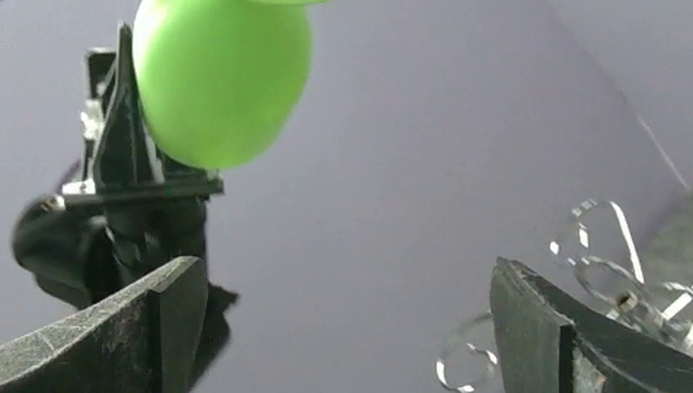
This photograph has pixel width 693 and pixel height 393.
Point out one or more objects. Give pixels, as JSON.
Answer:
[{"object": "green glass", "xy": [226, 66]}]

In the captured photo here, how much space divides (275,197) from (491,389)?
1.395 feet

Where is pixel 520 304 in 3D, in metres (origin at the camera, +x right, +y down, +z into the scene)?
(0.033, 0.020, 0.118)

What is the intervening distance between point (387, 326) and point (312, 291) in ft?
0.395

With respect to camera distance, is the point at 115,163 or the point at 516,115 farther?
the point at 516,115

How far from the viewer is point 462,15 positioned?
931 millimetres

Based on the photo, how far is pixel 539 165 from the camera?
0.955 meters

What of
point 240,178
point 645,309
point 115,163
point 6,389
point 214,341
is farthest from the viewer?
point 240,178

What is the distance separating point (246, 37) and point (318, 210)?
0.633 metres

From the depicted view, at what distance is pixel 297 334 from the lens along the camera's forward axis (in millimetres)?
864

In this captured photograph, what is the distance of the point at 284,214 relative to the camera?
2.837 ft

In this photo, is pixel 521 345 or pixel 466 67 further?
pixel 466 67

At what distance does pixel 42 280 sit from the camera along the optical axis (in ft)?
1.429

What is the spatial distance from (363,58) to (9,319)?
1.862ft

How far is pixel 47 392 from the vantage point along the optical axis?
0.079 m

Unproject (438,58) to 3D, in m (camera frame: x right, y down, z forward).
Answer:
(0.137, -0.202, 0.921)

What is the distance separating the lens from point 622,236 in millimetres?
984

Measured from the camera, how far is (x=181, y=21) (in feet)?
0.817
